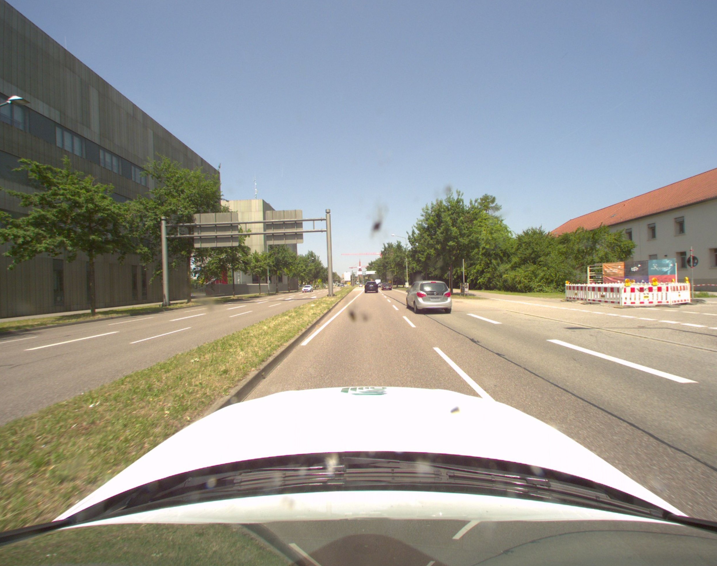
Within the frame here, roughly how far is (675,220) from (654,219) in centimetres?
231

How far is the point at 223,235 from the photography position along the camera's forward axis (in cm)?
2487

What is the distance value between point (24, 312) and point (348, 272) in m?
55.2

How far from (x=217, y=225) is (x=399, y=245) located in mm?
38556

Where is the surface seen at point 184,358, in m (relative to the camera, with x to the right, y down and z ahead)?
(-3.05, 1.31, 4.95)

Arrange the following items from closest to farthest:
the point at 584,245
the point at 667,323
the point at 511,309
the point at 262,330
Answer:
1. the point at 262,330
2. the point at 667,323
3. the point at 511,309
4. the point at 584,245

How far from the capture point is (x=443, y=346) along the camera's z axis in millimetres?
6563

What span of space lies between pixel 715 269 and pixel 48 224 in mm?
52139

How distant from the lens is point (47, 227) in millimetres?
17031

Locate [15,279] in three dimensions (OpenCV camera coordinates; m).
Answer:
(-23.74, -0.27, 19.61)

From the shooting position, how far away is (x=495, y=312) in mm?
13304

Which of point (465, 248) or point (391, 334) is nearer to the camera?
point (391, 334)

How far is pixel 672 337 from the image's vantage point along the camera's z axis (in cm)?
725

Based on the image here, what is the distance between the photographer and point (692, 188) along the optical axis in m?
29.9

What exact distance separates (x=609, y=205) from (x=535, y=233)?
26.6m

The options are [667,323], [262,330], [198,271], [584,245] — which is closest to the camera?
[262,330]

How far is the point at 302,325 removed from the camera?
8.76 metres

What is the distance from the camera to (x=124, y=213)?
689 inches

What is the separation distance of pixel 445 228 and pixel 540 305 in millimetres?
10414

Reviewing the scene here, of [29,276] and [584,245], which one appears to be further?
[584,245]

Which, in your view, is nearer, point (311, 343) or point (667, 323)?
point (311, 343)

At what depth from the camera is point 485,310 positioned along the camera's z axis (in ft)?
47.0

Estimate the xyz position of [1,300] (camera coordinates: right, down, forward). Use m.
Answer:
(-23.75, 1.16, 18.89)
